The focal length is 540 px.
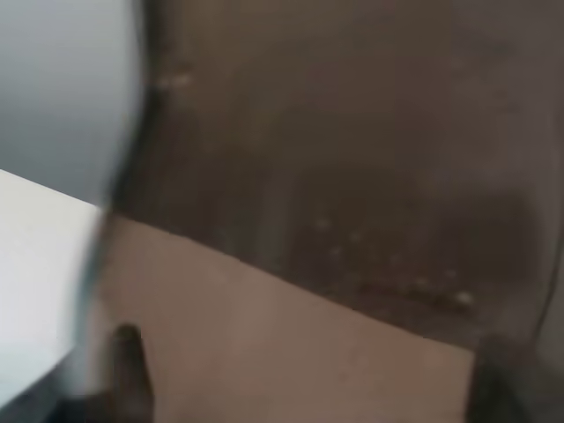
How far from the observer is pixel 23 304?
33.8 cm

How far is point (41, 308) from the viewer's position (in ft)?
1.097

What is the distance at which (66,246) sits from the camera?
0.388m

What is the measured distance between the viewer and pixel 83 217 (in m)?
0.418

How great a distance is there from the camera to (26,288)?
351 millimetres

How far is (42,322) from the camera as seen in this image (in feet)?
1.066

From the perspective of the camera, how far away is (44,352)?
0.305m

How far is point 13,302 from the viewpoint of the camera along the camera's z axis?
0.340 m

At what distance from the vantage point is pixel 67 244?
0.390 meters
